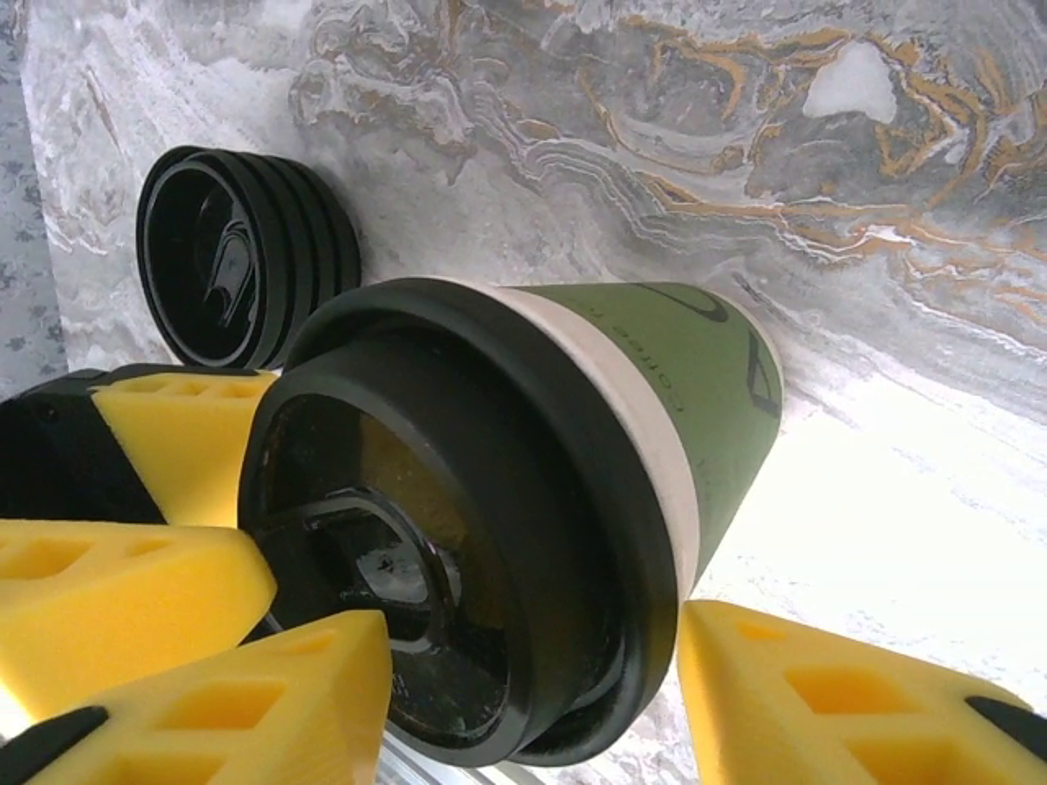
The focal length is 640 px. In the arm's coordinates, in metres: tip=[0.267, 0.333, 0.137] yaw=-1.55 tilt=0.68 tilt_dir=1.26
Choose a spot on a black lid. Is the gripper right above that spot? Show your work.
Black lid: at (442, 475)
Where the gripper would land: (532, 635)
Error right in the image: about -0.005 m
Error up in the image: about 0.027 m
Image right, in the arm's axes = (cos(yaw), sin(yaw)) = (cos(-1.55), sin(-1.55)) = (0.021, -1.000)
Image up, in the arm's axes = (-sin(yaw), cos(yaw)) = (1.000, 0.021)
Move = error right * image right + error up * image up = -0.005 * (0.021, -1.000) + 0.027 * (1.000, 0.021) = (0.027, 0.006) m
Target = tip + move = (0.267, 0.333) + (0.027, 0.006) = (0.294, 0.339) m
Length of the move = sqrt(0.027^2 + 0.006^2) = 0.028 m
Lined up (within 0.02 m)? 0.028 >= 0.02, so no
